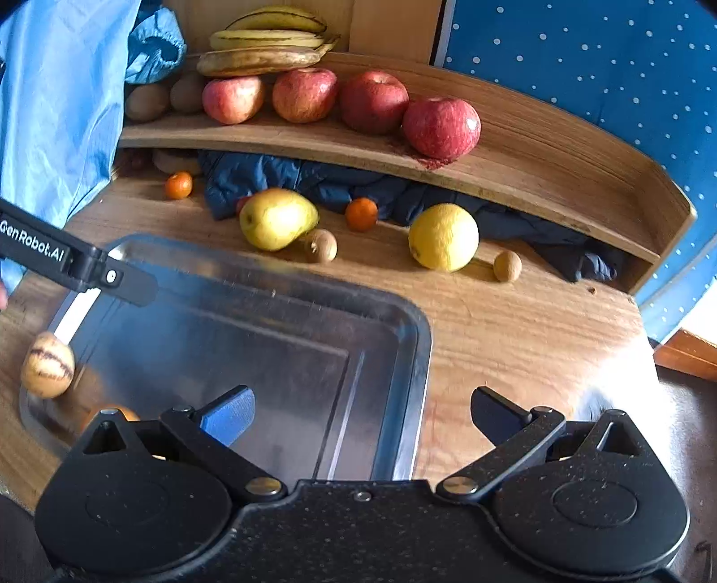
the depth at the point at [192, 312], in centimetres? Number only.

23.7

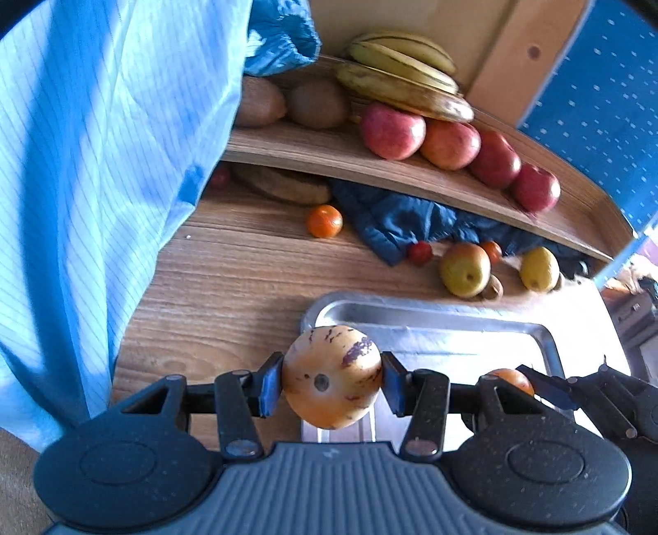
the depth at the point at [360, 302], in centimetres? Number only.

24.2

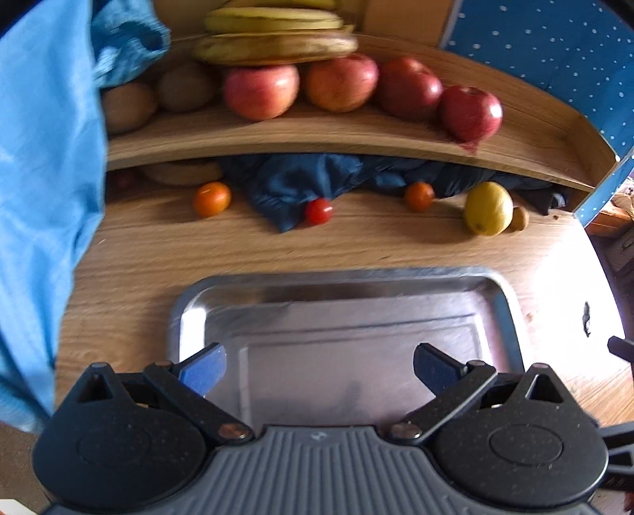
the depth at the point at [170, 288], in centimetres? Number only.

22.6

